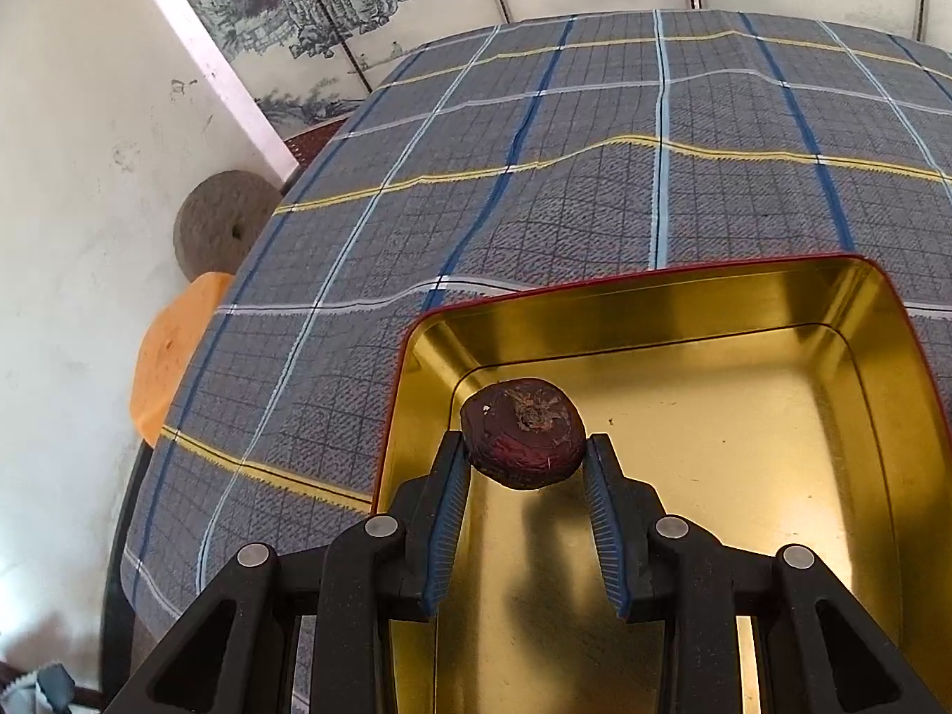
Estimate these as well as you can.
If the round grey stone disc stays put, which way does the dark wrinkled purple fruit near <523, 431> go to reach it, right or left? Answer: left
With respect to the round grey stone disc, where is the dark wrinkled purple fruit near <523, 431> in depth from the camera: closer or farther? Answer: closer
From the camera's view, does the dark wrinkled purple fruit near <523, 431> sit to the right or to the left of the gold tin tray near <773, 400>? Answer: left
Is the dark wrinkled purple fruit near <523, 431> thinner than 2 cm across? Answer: no
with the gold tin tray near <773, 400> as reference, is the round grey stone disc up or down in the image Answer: up
